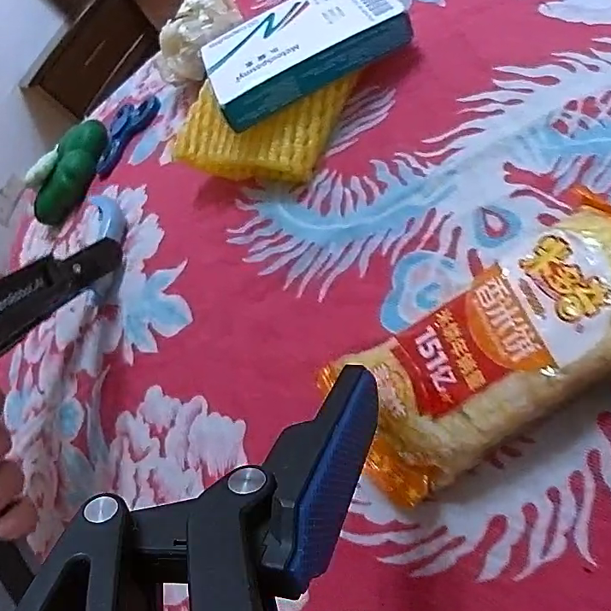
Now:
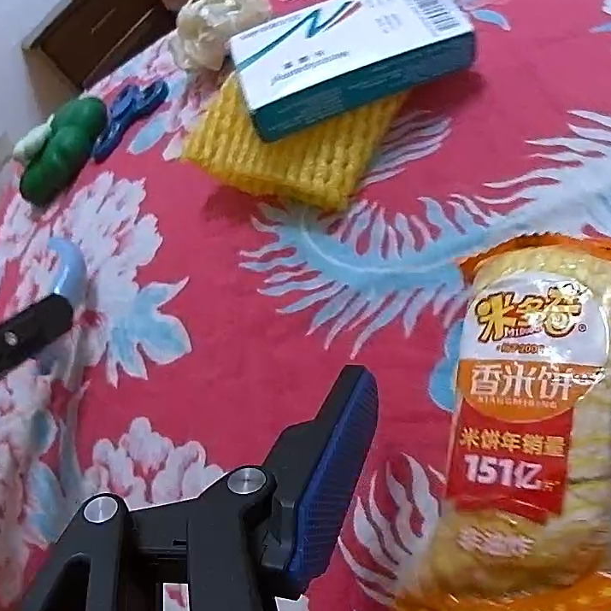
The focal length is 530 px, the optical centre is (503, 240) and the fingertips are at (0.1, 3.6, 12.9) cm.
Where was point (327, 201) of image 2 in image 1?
[294, 174]
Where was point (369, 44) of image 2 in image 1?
[317, 36]
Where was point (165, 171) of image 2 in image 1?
[162, 174]
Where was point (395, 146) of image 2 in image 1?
[350, 121]
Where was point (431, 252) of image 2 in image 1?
[379, 204]
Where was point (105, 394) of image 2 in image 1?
[123, 373]
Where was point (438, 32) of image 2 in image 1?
[375, 17]
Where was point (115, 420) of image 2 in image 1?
[133, 393]
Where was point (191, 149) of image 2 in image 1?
[179, 149]
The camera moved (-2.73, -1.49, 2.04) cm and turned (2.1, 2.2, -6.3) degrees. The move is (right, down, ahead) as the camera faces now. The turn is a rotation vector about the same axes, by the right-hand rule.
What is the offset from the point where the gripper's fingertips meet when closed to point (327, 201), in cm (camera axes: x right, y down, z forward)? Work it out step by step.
Same point in image 1: (294, 174)
Lens distortion: too large to triangulate
Estimated depth ≈ 17.8 cm
Right of the camera ≈ -6.1 cm
Down from the camera ≈ -1.4 cm
Offset = (right, down, depth) − fingertips = (-6.1, -1.4, 17.8) − (0.1, 3.6, 12.9) = (-6.2, -5.0, 4.9) cm
Would closing now pinch that exact spot? no
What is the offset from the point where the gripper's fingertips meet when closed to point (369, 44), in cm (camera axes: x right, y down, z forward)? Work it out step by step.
Same point in image 1: (317, 36)
Lens distortion: too large to triangulate
Estimated depth ≈ 17.7 cm
Right of the camera ≈ -4.8 cm
Down from the camera ≈ -7.0 cm
Offset = (right, down, depth) − fingertips = (-4.8, -7.0, 17.7) − (0.1, 3.6, 12.9) = (-4.9, -10.6, 4.8) cm
Would closing now pinch that exact spot? no
